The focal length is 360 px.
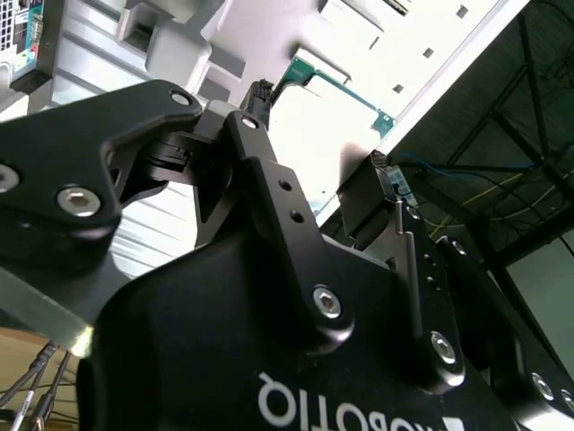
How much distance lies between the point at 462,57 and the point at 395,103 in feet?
0.233

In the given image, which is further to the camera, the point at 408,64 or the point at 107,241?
the point at 408,64

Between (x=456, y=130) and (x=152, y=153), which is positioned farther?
(x=456, y=130)

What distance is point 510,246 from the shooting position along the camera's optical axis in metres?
1.280

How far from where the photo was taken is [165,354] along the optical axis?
0.181 ft

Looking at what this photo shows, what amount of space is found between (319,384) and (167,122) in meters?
0.075

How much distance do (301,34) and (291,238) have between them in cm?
28.6

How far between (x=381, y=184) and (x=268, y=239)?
0.079 metres

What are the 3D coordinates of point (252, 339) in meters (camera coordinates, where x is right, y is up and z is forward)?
(-0.006, -0.023, 0.064)

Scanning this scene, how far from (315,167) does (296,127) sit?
22 millimetres

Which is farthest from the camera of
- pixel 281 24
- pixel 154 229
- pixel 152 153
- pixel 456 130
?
pixel 456 130

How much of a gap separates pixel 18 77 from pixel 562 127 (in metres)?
1.562

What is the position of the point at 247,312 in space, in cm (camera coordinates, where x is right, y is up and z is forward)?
(-0.7, -1.9, 6.8)

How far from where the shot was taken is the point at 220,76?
0.334 metres

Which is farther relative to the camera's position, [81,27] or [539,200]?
[539,200]

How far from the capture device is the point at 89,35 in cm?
31.4

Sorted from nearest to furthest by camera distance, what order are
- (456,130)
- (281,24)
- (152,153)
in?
1. (152,153)
2. (281,24)
3. (456,130)

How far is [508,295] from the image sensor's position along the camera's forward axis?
1.221 metres

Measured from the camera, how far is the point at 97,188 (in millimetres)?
66

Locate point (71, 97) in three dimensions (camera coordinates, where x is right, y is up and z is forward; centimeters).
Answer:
(-21.2, 11.6, 34.9)

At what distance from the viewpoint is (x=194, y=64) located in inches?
7.65

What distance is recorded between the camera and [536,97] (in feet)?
3.231

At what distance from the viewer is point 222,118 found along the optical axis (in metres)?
0.122
